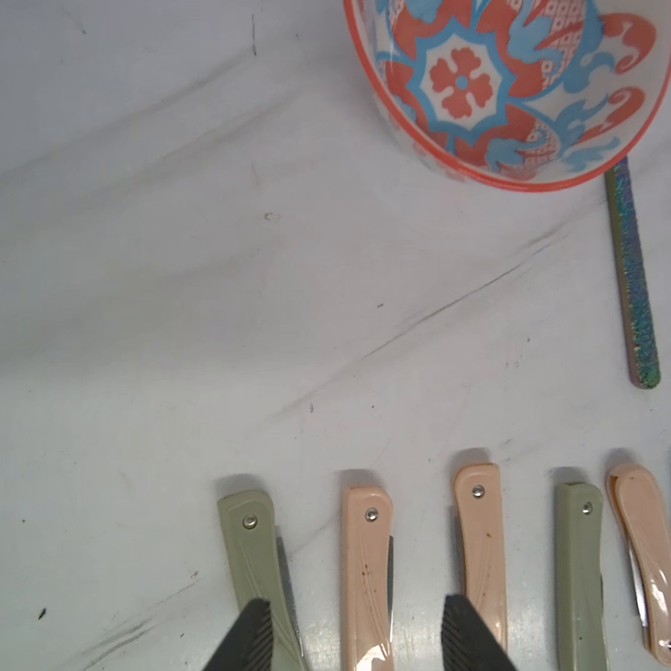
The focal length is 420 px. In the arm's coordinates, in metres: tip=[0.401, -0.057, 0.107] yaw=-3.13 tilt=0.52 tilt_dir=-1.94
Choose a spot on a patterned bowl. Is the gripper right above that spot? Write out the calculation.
Patterned bowl: at (518, 89)
Where the gripper would land: (298, 503)
Gap right in the image: about 0.095 m
Gap up in the image: about 0.170 m
Image right, in the arm's axes = (cos(yaw), sin(yaw)) = (cos(-3.13), sin(-3.13)) = (-1.000, -0.012)
Image up, in the arm's axes = (-sin(yaw), cos(yaw)) = (0.012, -1.000)
Move = gap right * image right + gap up * image up = 0.095 * (-1.000, -0.012) + 0.170 * (0.012, -1.000) = (-0.093, -0.171) m
New position = tip + move = (0.401, -0.057) + (-0.093, -0.171) = (0.308, -0.228) m
Distance to move = sqrt((-0.093)^2 + (-0.171)^2) = 0.195 m
Lined up (within 0.02 m)? 0.195 >= 0.02, so no
